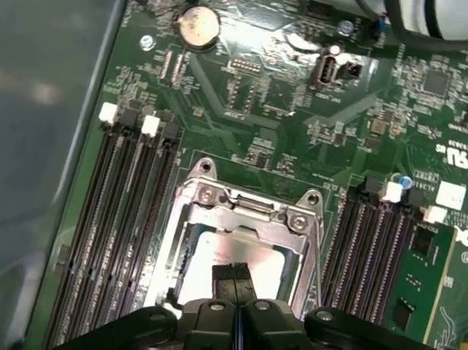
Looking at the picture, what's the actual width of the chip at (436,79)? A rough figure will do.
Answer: Approx. 11 mm.
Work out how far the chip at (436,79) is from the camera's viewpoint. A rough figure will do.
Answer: Approx. 180 mm.
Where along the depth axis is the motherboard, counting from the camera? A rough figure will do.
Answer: Approx. 181 mm.
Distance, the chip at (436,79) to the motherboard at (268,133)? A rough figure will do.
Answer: Approx. 90 mm.
